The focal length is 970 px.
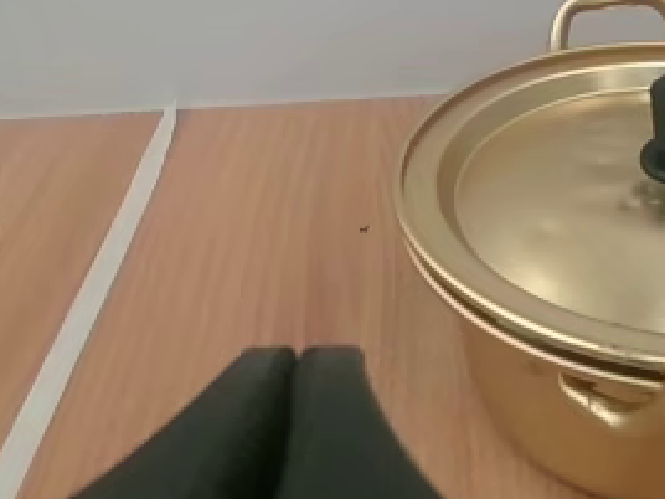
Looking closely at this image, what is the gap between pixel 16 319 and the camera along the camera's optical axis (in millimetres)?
376

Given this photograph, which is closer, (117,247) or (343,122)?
(117,247)

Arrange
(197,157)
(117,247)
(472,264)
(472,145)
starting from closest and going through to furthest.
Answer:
(472,264)
(472,145)
(117,247)
(197,157)

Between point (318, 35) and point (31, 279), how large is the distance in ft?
0.598

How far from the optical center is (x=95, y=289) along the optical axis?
387mm

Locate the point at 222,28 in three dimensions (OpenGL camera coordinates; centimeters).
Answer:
(-5.4, 11.1, -48.1)

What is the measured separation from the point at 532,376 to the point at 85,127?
326 millimetres

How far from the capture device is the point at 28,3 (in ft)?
1.584

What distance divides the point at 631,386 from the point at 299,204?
0.740 feet

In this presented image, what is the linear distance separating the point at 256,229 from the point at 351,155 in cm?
6.9

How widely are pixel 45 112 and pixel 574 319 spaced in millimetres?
366

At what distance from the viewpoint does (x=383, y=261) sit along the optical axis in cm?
38.0

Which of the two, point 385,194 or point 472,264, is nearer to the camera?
point 472,264

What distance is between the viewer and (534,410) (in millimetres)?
260

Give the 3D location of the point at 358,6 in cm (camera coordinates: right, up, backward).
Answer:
(1.3, 11.9, -46.7)

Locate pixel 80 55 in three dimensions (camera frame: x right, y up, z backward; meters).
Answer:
(-0.127, 0.099, -0.498)

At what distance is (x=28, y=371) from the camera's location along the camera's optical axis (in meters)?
0.352

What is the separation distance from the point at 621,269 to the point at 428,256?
5.0cm

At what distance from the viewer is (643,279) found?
24.0cm

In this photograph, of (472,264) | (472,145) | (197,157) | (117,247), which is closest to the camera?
(472,264)

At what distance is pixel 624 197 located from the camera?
0.263m

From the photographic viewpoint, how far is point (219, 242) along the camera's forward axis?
405mm
